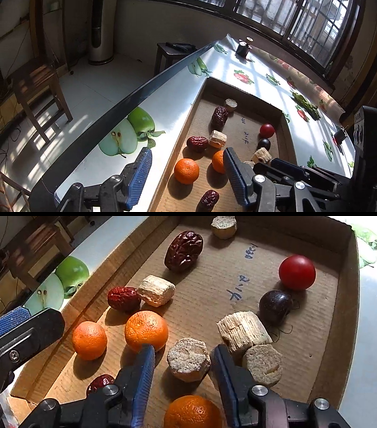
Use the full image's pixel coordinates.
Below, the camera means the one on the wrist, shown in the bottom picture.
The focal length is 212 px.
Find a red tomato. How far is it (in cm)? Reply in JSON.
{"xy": [296, 271], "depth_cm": 14.7}
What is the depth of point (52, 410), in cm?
6.0
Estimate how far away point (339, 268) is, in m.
0.165
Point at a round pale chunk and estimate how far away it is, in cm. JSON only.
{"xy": [188, 363], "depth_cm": 12.7}
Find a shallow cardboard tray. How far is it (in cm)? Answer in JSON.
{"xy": [348, 298], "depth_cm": 12.8}
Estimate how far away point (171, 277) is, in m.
0.198
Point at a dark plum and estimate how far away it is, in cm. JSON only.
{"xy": [275, 305], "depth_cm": 14.1}
